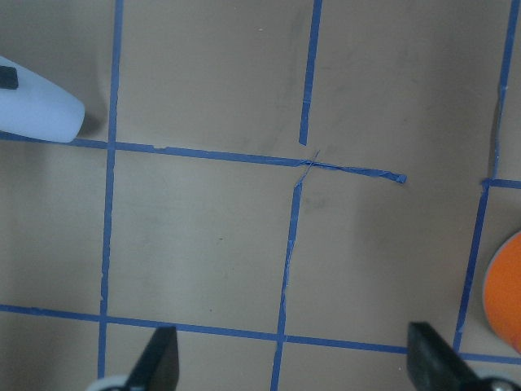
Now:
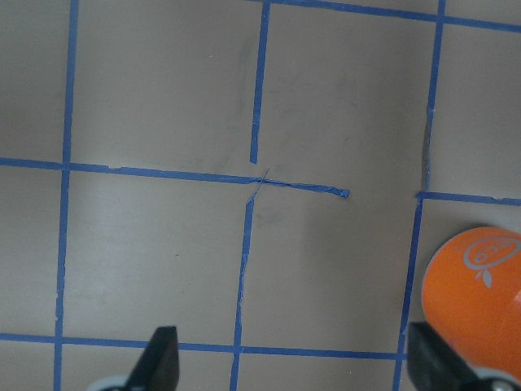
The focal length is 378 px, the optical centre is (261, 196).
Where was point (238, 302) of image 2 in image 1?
[282, 290]
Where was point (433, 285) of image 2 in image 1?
[498, 281]
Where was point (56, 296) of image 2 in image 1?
[101, 275]
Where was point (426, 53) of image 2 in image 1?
[500, 23]
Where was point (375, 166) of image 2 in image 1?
[436, 149]
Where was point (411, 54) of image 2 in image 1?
[483, 24]
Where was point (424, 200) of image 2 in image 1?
[490, 188]
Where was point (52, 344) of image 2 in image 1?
[97, 323]
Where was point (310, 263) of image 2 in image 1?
[360, 252]
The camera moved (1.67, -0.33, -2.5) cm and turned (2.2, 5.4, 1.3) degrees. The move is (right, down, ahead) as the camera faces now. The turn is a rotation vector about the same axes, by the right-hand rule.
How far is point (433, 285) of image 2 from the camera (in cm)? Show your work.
Same point in image 1: (498, 281)
Lens distortion: small
Corrected for the turn = (498, 281) rotated by (-2.2, -5.4, -1.3) degrees = (455, 287)
Parallax in x = 455 - 433 = 22 px
Pixels from centre = 455 - 261 = 194 px
Depth = (focal length * move right - pixels from centre * move ahead) / parallax = (378 * 1.67 - 194 * (-2.5)) / 22 = (631.26 - (-485)) / 22 = 1116.26 / 22 = 50.7 cm
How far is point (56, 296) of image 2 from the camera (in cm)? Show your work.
Same point in image 1: (101, 275)
Lens distortion: small
Corrected for the turn = (101, 275) rotated by (-2.2, -5.4, -1.3) degrees = (58, 299)
Parallax in y = 299 - 296 = 3 px, too small to triangulate
Estimated depth ≈ 50.7 cm
